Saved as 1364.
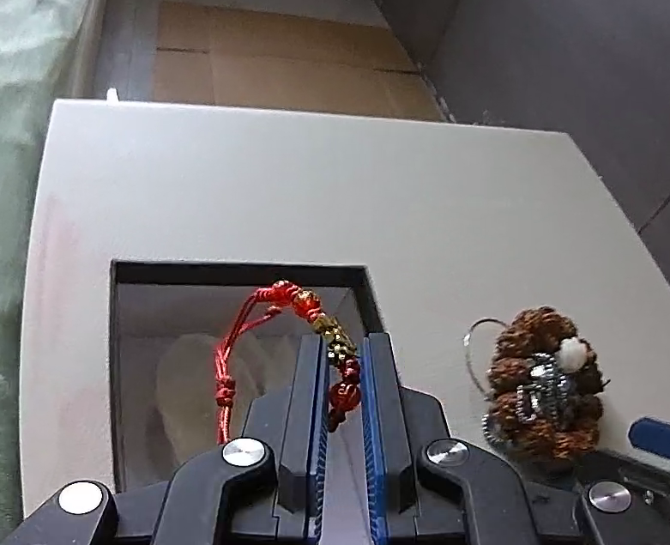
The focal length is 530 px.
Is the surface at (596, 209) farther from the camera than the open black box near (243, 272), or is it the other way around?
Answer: The surface at (596, 209)
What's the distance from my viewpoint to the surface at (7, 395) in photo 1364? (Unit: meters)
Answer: About 0.201 metres
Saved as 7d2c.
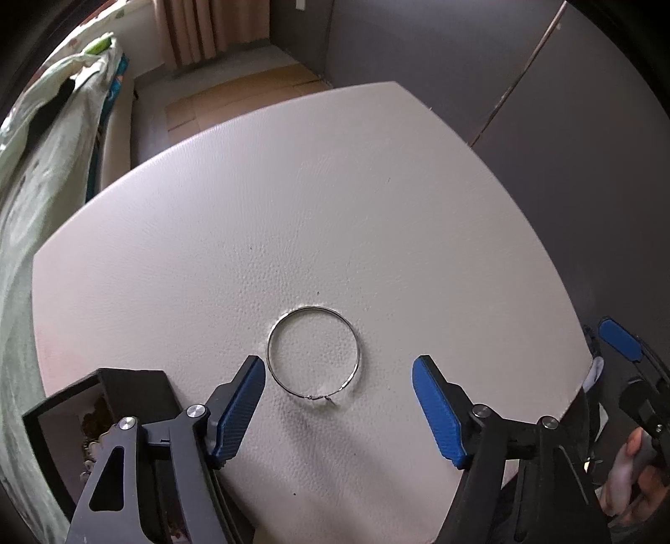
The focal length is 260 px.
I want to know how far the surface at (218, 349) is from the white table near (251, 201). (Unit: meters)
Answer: About 0.095 metres
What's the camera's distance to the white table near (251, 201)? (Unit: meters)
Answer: About 0.155 metres
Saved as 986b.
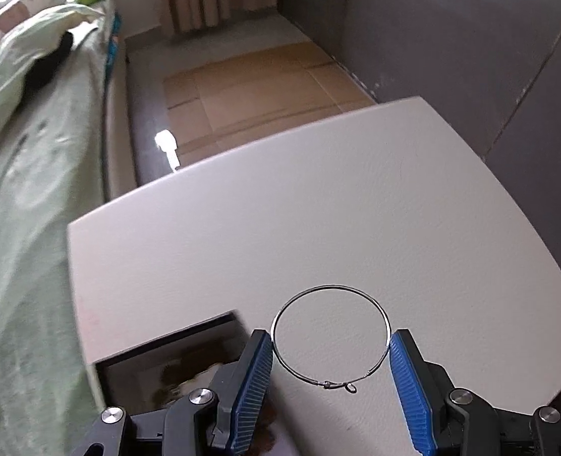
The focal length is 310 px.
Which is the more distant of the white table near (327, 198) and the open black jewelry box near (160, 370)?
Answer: The white table
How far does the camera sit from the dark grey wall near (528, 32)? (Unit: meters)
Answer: About 0.372 metres
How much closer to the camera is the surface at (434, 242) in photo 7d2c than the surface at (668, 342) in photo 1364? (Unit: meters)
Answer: 0.169 metres
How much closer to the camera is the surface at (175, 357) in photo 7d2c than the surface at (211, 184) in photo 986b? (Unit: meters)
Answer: 0.164 metres
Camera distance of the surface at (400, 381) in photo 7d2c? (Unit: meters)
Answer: About 0.135 metres
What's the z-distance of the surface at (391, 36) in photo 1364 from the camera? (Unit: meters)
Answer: About 1.433 metres
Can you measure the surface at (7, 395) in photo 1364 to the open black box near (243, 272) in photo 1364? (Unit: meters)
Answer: About 0.125 metres
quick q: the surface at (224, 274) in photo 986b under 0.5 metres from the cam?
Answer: Yes
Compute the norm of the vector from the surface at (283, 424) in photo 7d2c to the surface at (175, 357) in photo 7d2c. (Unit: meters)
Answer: About 0.073 metres
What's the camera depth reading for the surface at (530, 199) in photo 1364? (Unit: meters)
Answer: About 0.382 metres
